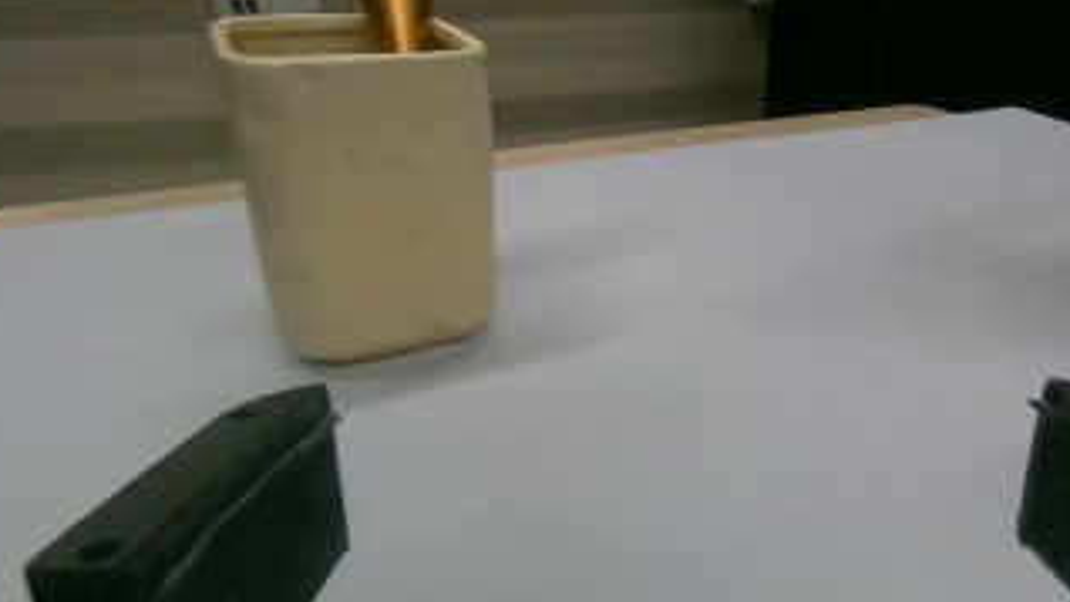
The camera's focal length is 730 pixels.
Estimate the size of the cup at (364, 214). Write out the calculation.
Actual size ≈ 13.2 cm
Opposite edges: (344, 14), (378, 355)
Size in pixels = sqrt((378 - 344)^2 + (355 - 14)^2) = 343 px
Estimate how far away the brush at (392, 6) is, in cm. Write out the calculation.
Actual size ≈ 2.3 cm
Opposite edges: (365, 6), (429, 6)
Size in pixels = 429 - 365 = 64 px
Depth = focal length * actual size / size in pixels = 730 * 2.3 / 64 = 26.2 cm
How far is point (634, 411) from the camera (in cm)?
26.0
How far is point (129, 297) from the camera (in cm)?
31.0
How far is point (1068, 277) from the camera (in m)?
0.368
